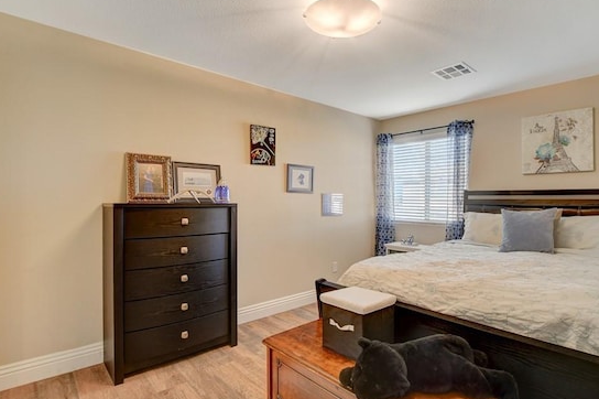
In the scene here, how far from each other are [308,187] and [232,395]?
2364 mm

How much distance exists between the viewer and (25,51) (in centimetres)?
233

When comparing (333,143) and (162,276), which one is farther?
(333,143)

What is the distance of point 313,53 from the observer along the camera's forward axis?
267cm

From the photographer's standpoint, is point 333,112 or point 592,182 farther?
point 333,112

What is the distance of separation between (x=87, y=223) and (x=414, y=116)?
3.90 metres

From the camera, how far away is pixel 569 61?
266 centimetres

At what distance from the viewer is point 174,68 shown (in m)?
2.95

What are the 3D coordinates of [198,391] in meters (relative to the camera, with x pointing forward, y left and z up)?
(2.17, 0.65, -1.25)

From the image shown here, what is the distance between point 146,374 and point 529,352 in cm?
240

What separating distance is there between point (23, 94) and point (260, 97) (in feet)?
6.25

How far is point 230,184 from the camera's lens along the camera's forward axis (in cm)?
330

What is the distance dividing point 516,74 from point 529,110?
632 mm

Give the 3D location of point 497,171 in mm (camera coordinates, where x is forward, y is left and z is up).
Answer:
(3636, -2281, 323)

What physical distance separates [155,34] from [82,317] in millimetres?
2150

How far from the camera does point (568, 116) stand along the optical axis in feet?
10.2

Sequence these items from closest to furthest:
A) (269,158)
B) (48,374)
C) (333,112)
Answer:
(48,374)
(269,158)
(333,112)

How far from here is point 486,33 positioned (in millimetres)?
2264

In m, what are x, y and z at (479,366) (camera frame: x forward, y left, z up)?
(1.51, -0.86, -0.79)

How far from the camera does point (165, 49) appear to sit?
8.84ft

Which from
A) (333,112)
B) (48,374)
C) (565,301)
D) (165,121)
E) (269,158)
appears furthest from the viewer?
(333,112)

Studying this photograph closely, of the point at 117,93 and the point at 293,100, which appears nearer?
the point at 117,93

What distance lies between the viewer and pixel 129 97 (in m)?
2.74
